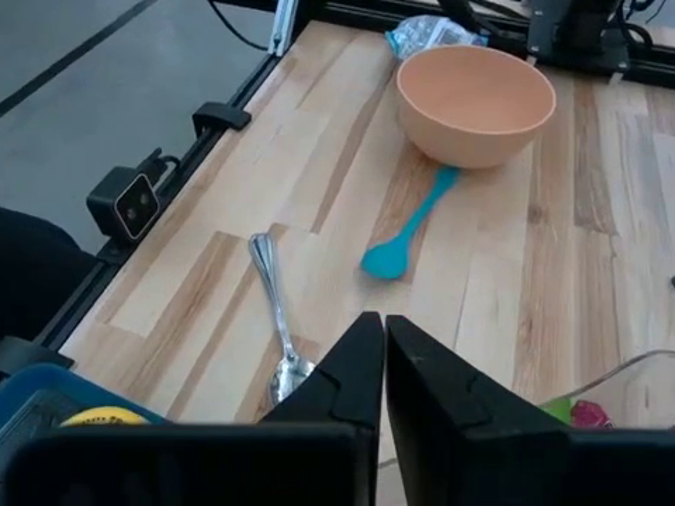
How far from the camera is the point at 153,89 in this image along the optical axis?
2.01m

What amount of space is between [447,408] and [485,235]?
0.37m

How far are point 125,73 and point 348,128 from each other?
6.512 feet

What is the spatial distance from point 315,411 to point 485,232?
38.1cm

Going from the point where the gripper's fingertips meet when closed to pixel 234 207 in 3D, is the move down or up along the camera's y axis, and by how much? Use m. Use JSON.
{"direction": "up", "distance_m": 0.061}

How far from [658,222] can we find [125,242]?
19.15 inches

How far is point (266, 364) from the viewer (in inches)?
12.94

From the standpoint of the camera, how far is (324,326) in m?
0.35

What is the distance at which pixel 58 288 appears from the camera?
44.0 cm

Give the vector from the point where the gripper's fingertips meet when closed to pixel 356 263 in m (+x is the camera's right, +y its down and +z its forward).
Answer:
(0.005, -0.010, 0.279)

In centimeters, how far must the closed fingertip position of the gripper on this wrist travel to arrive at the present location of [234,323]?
25.8

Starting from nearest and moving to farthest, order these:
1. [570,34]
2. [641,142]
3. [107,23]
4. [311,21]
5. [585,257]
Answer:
[585,257], [641,142], [570,34], [311,21], [107,23]

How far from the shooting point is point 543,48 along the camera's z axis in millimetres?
581

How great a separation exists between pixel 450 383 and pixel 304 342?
28.0 cm

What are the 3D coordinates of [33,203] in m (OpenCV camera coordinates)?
(-1.054, -0.173, 1.577)

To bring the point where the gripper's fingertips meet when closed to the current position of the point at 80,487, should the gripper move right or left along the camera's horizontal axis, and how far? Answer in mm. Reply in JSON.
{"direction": "left", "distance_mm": 31}

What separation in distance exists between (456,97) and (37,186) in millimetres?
1650

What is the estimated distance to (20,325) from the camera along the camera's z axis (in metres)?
0.42

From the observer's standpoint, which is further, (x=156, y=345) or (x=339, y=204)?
(x=339, y=204)

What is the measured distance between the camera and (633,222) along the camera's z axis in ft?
1.41

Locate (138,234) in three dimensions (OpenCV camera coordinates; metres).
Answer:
(-0.168, -0.016, 0.385)

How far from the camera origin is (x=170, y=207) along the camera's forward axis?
16.57 inches

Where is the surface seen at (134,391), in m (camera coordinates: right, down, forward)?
(-0.140, 0.096, 0.314)

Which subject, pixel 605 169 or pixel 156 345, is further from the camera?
pixel 605 169

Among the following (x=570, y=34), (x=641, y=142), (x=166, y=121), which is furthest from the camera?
(x=166, y=121)

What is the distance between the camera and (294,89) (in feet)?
1.79

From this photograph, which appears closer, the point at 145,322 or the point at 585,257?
the point at 145,322
